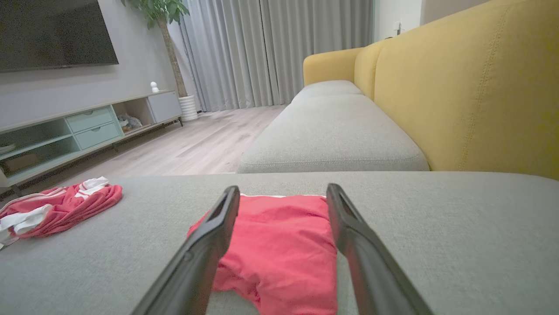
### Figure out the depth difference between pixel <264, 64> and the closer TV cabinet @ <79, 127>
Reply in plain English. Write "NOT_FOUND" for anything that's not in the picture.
That's about 1.76 meters.

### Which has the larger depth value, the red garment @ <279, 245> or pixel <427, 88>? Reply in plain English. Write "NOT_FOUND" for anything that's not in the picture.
pixel <427, 88>

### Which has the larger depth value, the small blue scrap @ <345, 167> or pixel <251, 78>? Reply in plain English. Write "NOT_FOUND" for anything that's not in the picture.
NOT_FOUND

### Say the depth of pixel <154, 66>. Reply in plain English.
Estimated at 2.98 meters.

